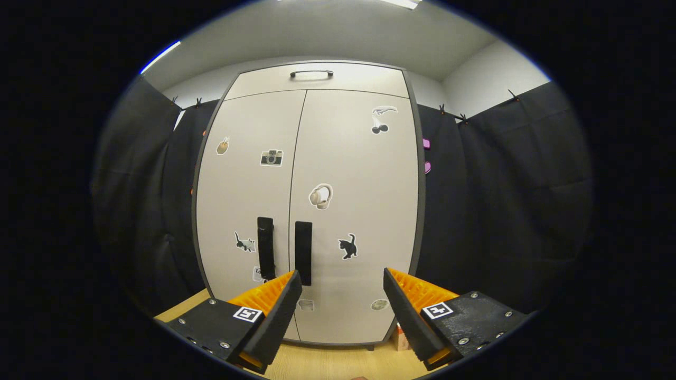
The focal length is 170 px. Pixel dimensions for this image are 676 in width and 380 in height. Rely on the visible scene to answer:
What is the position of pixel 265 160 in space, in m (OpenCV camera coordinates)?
(-0.166, -0.086, 0.349)

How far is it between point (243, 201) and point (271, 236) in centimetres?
11.5

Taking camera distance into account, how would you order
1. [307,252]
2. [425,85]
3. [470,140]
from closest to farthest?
[307,252] → [470,140] → [425,85]

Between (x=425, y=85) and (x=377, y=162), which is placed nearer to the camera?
(x=377, y=162)

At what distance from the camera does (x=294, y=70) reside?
37.3 cm

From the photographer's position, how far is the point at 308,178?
0.350 metres

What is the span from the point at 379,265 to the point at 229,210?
376mm

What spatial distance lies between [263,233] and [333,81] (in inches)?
18.79

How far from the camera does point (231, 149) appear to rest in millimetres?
347

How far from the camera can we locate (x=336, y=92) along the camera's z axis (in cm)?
37.1

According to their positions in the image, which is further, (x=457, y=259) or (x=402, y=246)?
(x=457, y=259)

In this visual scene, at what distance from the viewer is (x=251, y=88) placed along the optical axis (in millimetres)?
362

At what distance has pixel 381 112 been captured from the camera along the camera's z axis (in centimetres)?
36.9

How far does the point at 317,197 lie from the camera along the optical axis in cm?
34.8

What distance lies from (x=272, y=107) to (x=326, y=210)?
0.328 metres

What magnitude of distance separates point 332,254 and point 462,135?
1.012 m

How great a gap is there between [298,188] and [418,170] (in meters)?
0.272

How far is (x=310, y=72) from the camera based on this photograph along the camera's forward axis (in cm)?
37.5

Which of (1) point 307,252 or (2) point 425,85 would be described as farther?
(2) point 425,85

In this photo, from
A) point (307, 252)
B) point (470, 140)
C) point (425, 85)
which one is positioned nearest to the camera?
point (307, 252)

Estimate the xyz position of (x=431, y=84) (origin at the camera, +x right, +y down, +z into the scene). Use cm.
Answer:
(108.7, -145.7, 134.6)

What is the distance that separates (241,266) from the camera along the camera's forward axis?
0.334m

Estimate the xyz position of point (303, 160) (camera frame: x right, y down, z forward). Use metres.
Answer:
(-0.077, -0.082, 0.353)
